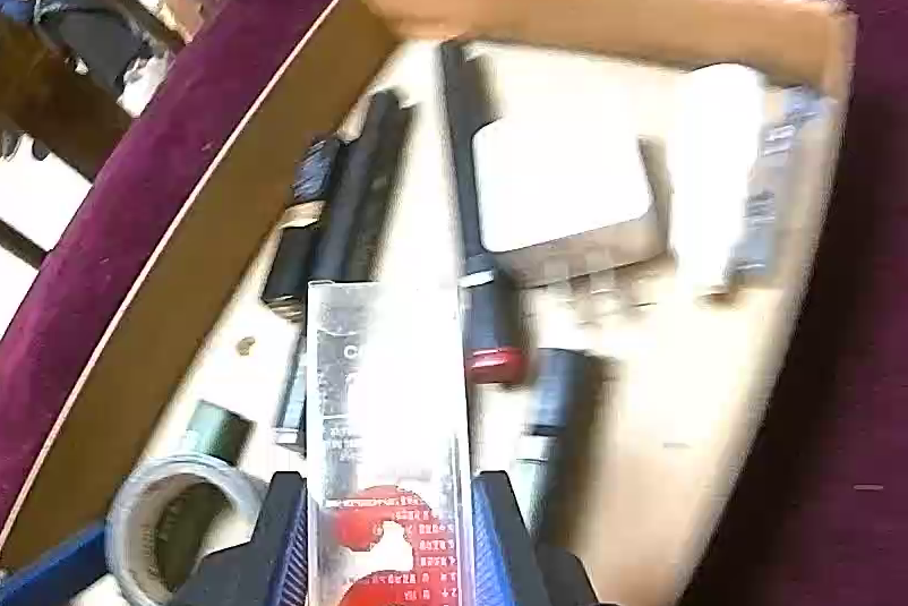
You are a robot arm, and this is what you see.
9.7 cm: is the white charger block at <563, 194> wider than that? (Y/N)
N
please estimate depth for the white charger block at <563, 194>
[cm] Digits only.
19
